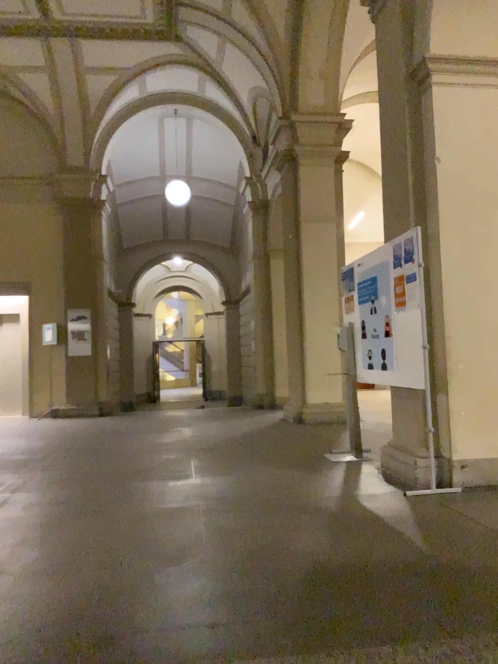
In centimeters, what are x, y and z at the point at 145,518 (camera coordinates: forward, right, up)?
(344, -64, -120)

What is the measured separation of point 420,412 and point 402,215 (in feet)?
5.10

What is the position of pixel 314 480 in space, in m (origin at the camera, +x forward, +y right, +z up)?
(4.32, 0.51, -1.21)

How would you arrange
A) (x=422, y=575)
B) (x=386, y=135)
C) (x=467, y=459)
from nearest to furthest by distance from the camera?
(x=422, y=575) → (x=467, y=459) → (x=386, y=135)

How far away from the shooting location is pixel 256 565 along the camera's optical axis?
262 cm

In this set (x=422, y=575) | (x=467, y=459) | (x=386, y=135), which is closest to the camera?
(x=422, y=575)

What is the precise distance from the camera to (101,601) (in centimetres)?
230

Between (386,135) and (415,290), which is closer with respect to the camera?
(415,290)

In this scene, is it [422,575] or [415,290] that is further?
[415,290]

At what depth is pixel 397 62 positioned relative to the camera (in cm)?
453

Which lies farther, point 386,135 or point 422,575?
point 386,135

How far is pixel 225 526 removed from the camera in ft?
10.6

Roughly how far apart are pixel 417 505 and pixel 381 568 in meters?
1.11

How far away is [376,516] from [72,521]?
187 cm

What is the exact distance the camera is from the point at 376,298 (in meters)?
4.80

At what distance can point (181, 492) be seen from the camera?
13.2 ft

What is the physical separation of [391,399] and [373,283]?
1.06 m

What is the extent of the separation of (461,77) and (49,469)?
15.5 ft

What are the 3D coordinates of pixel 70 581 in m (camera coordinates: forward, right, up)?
(2.54, -0.81, -1.17)

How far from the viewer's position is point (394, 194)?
4551 millimetres

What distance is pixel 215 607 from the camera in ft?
7.23

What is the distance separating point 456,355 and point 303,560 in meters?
2.11

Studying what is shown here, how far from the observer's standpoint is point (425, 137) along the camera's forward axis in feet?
14.0
